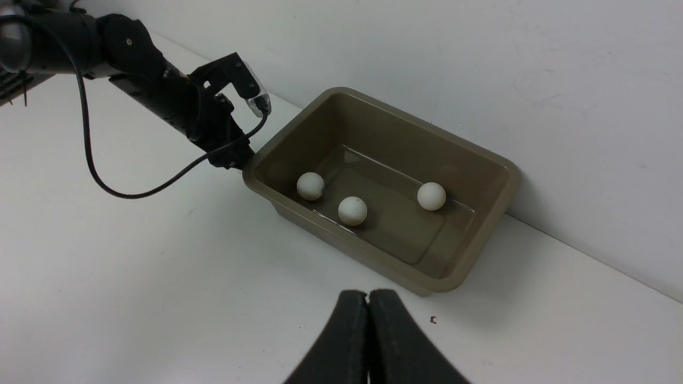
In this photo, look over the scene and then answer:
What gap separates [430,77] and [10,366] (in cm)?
60.7

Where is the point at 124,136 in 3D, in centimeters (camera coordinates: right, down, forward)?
(-36.5, -10.3, 77.8)

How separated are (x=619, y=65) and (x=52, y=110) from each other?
2.717 feet

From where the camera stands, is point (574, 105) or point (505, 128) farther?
point (505, 128)

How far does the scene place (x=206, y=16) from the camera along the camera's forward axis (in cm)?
81.5

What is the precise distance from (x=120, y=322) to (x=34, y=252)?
170mm

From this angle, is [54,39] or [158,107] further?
[158,107]

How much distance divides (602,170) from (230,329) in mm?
480

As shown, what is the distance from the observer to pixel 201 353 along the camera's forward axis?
0.57 m

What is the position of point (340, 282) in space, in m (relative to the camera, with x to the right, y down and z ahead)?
(-0.015, 0.107, 0.630)

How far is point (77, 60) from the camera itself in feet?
1.41

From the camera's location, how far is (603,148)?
0.55 meters

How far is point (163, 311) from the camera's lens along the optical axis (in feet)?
1.96

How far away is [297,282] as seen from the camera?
62.8 cm

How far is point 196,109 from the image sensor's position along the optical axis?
1.837 feet

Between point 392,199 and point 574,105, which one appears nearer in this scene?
point 574,105

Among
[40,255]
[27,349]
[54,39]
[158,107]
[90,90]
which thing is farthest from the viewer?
[90,90]

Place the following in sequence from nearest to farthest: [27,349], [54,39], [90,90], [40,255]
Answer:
[54,39] < [27,349] < [40,255] < [90,90]

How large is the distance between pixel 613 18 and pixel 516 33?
0.310ft

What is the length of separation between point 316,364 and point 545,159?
584 millimetres

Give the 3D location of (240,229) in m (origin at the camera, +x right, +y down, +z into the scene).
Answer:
(-0.155, 0.040, 0.675)

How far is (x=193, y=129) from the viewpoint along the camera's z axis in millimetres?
567

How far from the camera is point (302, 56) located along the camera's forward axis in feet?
2.44
